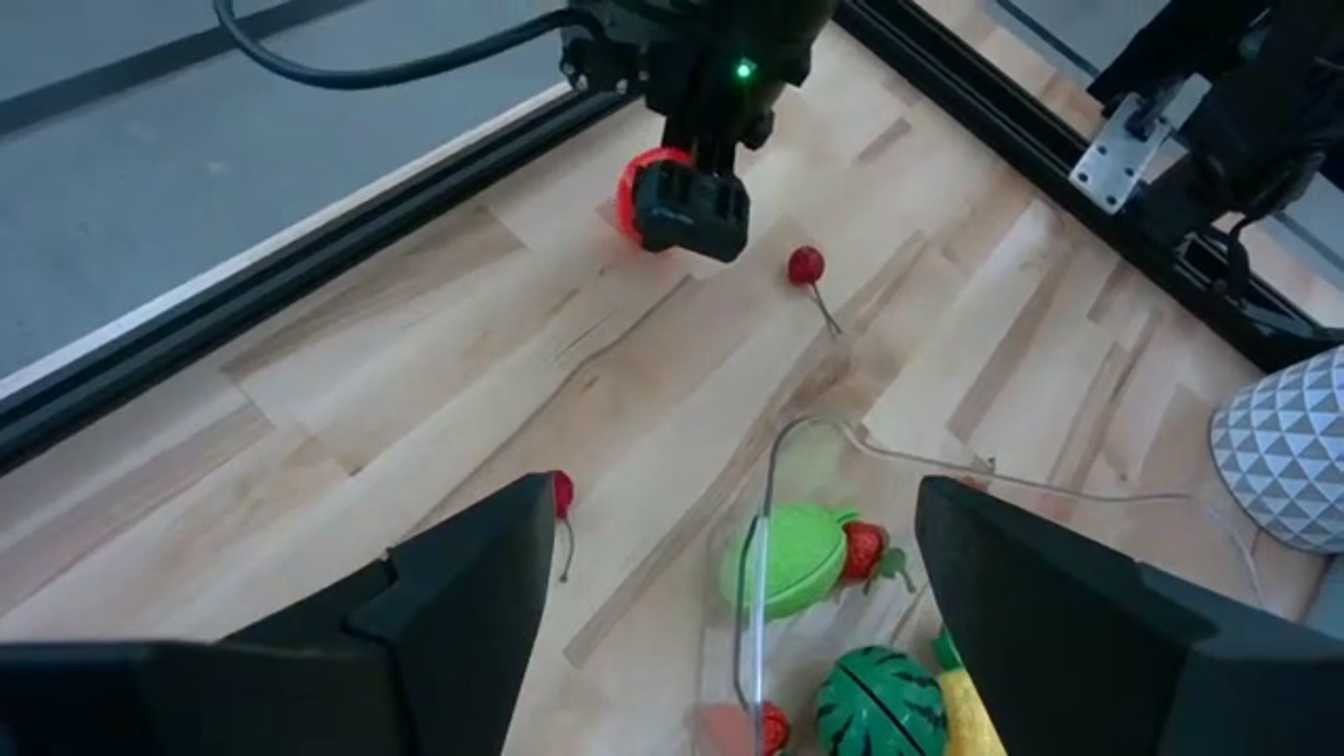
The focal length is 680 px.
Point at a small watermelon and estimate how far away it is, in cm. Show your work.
Position in the image: (878, 702)
Opposite edges: (820, 701), (941, 701)
Size in pixels = 941 - 820 = 121 px
Actual size ≈ 5.5 cm
Distance = focal length · actual size / size in pixels = 680 · 5.5 / 121 = 30.9 cm
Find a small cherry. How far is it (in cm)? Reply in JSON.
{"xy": [805, 269], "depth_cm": 45.4}
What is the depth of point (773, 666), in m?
0.348
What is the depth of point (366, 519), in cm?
32.3
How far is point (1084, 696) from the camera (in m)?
0.070
